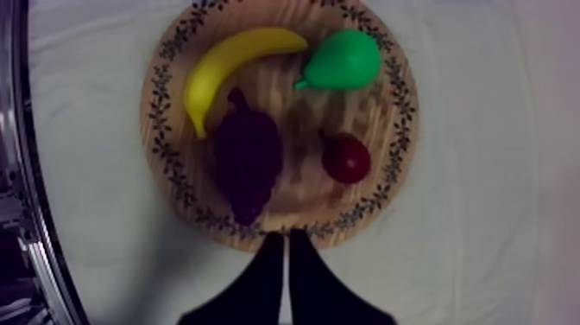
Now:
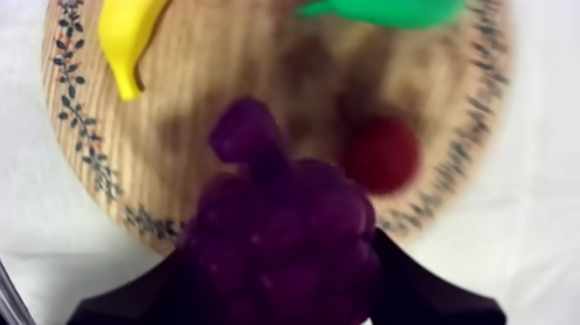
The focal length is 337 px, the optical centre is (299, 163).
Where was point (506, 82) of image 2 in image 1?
[413, 110]
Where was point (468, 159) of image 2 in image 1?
[400, 159]
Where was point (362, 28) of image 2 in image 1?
[328, 93]
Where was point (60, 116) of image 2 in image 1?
[153, 150]
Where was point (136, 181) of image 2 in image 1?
[205, 192]
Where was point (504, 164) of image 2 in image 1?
[427, 162]
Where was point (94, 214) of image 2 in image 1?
[168, 220]
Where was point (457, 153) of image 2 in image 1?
[392, 157]
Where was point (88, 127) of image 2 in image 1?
[173, 157]
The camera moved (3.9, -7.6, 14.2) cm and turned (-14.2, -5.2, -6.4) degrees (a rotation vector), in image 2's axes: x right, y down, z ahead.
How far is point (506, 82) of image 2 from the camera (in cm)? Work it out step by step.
Match in image 1: (413, 110)
Lens distortion: too large to triangulate
Estimated depth: about 18.9 cm
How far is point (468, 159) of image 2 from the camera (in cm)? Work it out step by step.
Match in image 1: (400, 159)
Lens distortion: too large to triangulate
Estimated depth: about 20.6 cm
